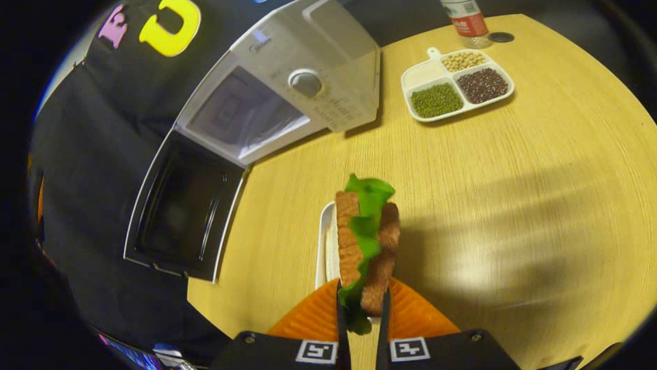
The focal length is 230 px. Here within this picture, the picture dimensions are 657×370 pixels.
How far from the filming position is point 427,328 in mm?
72

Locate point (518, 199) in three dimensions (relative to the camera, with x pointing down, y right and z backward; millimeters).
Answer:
(16, 182, -160)

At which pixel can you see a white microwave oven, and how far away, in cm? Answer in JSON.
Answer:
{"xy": [302, 84], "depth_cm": 26.2}

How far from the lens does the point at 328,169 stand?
1.223 feet

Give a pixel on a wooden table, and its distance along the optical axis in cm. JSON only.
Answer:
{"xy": [540, 160], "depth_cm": 15.2}

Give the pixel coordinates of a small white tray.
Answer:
(326, 246)

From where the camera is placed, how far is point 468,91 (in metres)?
0.236

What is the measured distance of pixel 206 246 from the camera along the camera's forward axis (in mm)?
503

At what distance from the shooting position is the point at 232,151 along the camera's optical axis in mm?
551

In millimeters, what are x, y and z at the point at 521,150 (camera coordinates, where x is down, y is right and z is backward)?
(-44, 205, -172)

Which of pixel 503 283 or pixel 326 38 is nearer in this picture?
pixel 503 283

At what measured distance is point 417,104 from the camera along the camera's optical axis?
0.942 feet

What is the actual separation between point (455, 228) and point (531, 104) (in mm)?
208

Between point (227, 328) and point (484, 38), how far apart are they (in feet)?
2.941

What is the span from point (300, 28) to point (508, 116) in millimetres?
285

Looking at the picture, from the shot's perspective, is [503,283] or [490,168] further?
[490,168]

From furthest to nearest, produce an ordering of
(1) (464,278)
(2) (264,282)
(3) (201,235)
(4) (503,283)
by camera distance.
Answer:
(3) (201,235)
(2) (264,282)
(1) (464,278)
(4) (503,283)

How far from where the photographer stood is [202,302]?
56.6 cm

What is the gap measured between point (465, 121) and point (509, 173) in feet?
0.333

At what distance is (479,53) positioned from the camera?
23.6 centimetres
